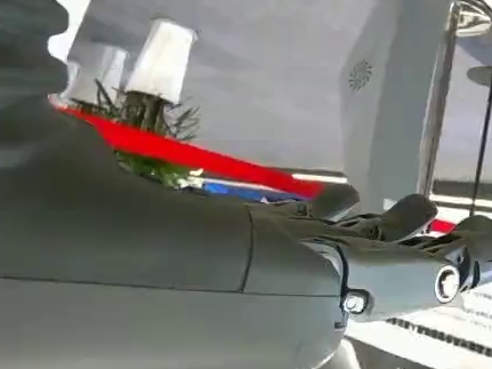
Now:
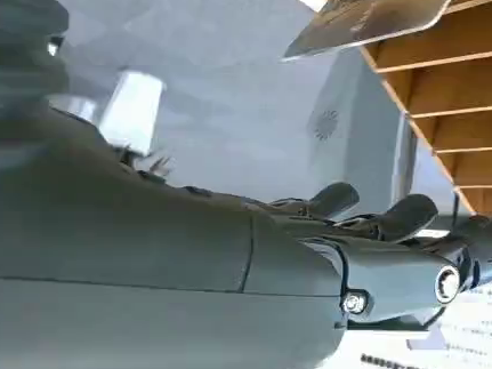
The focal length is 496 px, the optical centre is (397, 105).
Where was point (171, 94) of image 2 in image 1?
[203, 46]
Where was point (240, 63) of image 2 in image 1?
[272, 16]
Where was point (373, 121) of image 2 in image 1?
[408, 74]
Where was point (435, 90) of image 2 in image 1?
out of view
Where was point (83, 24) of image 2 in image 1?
out of view
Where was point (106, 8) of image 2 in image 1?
out of view
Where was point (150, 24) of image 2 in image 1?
out of view
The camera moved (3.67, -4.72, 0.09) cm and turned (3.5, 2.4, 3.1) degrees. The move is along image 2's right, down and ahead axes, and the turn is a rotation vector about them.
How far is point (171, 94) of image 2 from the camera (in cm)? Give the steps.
Match in image 1: (203, 46)
Lens distortion: small
Without the rotation = (203, 46) rotated by (-3.5, -2.4, -3.1) degrees = (177, 87)
Parallax in y = 87 − 94 = -7 px, too small to triangulate
Depth ≈ 311.9 cm
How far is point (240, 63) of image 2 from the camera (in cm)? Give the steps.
Match in image 1: (272, 16)
Lens distortion: small
Without the rotation = (272, 16) rotated by (-3.5, -2.4, -3.1) degrees = (247, 54)
Parallax in y = 54 − 63 = -9 px, too small to triangulate
Depth ≈ 249.4 cm
